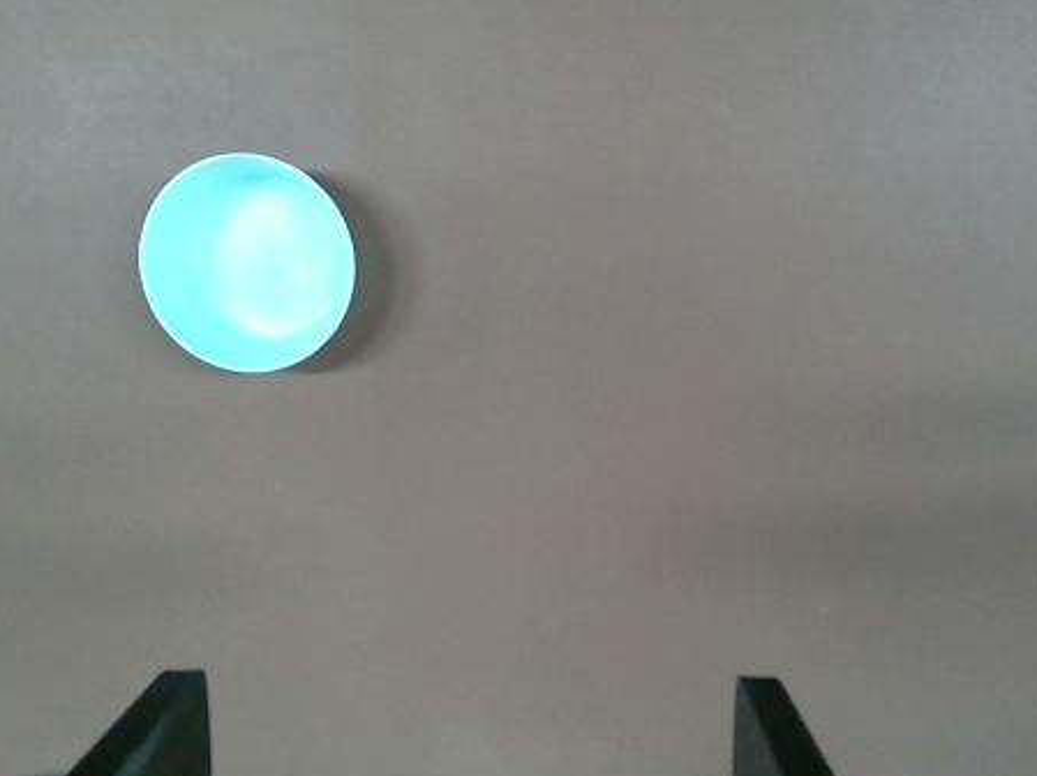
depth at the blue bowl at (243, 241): 52.3 cm.
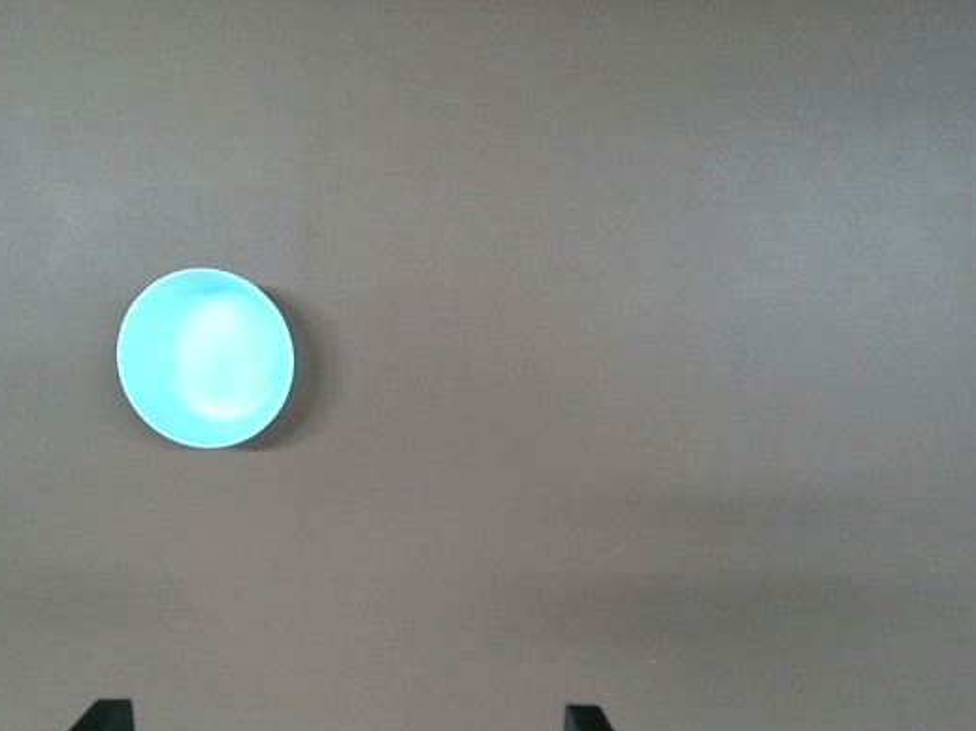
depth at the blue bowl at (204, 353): 52.4 cm.
